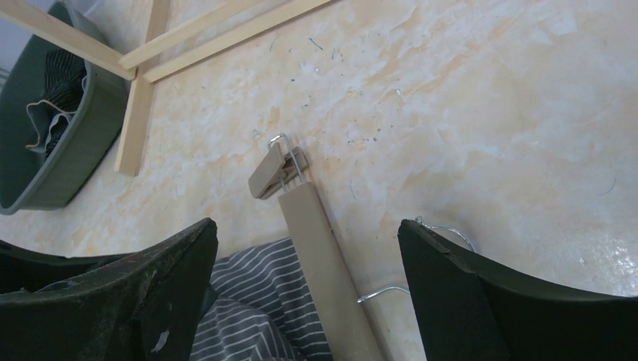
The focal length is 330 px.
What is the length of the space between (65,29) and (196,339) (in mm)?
360

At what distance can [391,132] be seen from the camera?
9.39 inches

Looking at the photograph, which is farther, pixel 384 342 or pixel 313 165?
pixel 313 165

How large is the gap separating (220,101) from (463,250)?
1.018 feet

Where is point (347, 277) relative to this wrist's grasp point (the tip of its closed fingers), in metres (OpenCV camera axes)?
(0.023, 0.044, 0.071)

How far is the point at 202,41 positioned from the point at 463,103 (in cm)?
32.9

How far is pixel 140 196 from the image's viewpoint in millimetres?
389

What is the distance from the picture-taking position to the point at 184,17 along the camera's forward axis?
438mm

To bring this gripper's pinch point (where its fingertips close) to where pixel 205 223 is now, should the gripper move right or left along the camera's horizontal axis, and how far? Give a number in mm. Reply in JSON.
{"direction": "left", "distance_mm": 43}

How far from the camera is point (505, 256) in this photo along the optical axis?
183 mm

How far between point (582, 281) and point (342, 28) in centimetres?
25.1

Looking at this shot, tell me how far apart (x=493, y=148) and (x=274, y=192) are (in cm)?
17.0

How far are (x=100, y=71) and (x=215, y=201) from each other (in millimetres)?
257

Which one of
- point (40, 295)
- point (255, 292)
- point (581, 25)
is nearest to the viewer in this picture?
point (40, 295)

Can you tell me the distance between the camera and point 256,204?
28.9 cm

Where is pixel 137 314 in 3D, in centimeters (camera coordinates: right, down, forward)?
(-4.5, 3.3, 8.0)

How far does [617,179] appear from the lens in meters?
0.17

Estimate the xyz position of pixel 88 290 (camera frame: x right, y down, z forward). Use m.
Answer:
(-0.050, 0.023, 0.069)

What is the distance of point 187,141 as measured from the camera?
0.37m

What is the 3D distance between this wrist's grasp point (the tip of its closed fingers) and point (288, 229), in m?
0.10

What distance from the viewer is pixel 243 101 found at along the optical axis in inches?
13.09

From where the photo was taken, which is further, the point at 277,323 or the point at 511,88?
the point at 277,323

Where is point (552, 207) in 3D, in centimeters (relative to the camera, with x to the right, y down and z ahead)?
(12.8, 1.4, 17.7)

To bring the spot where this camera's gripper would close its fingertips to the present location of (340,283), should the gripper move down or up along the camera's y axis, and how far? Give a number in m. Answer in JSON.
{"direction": "down", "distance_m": 0.047}

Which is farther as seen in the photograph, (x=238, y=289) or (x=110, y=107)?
(x=110, y=107)

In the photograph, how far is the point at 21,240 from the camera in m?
0.54

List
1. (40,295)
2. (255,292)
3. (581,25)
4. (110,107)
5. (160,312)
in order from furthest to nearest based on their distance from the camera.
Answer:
(110,107) > (255,292) > (581,25) > (160,312) > (40,295)
